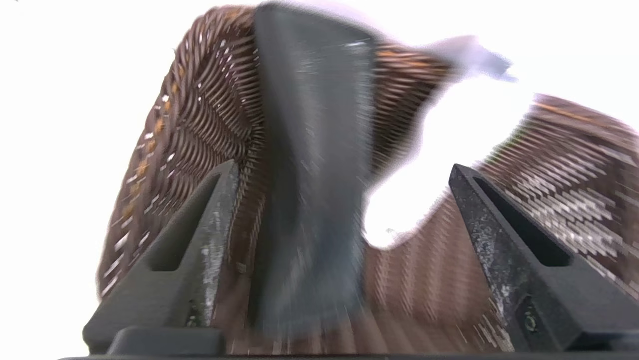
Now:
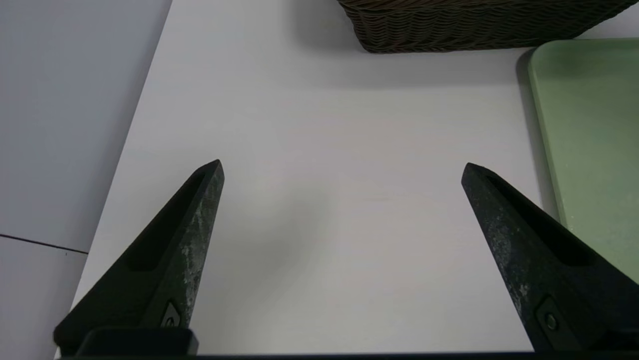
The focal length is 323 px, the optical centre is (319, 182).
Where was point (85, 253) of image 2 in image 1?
out of view
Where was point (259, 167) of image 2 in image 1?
out of view
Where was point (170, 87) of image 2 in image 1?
out of view
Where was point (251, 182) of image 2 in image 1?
out of view
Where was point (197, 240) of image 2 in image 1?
on the gripper
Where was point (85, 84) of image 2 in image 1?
out of view
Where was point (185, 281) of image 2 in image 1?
on the gripper
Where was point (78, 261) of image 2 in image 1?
out of view
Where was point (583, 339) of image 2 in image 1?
on the gripper
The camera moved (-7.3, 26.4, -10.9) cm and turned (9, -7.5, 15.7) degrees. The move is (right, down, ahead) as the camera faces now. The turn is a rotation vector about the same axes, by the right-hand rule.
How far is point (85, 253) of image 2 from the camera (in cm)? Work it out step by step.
Match in image 1: out of view, so can't triangulate
Estimated depth ≈ 31.7 cm
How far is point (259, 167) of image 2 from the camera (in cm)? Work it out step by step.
Match in image 1: out of view, so can't triangulate
Estimated depth ≈ 32.3 cm
